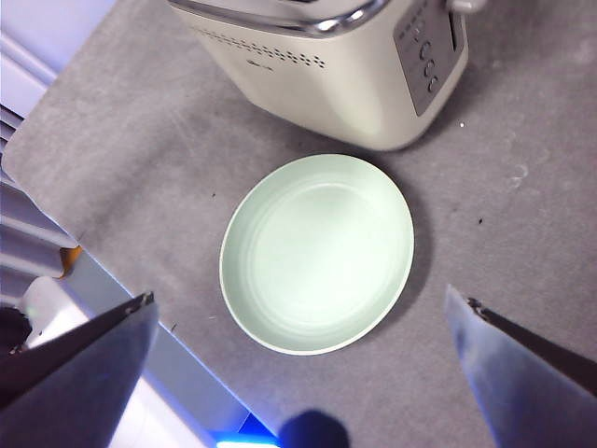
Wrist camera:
1. How far away does the surface at [536, 126] sit from the point where this was shot, in inches? A rough figure will do. Format: JSON
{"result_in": 15}
2. the depth at the plate located at [317, 251], in inches? A rough figure will do. Format: JSON
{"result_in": 16}
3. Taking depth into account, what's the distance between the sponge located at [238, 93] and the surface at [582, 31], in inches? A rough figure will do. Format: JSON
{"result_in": null}
4. What's the distance between the surface at [410, 405] and the surface at [364, 197], in inches? A rough figure will do. Format: JSON
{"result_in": 7}
